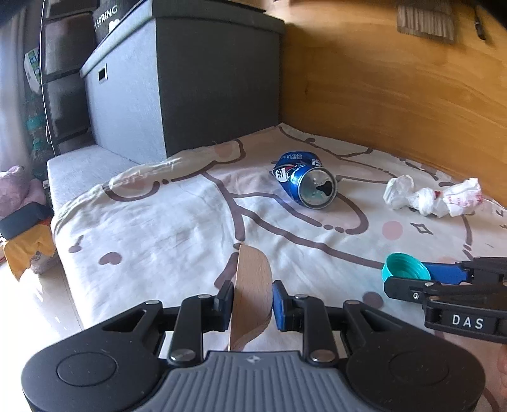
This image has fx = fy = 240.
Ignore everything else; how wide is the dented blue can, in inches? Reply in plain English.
The width across the dented blue can works out to 2.3 inches.

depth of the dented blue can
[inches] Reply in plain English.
The range from the camera to the dented blue can is 11.2 inches.

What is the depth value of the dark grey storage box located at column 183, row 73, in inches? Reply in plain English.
The dark grey storage box located at column 183, row 73 has a depth from the camera of 13.5 inches.

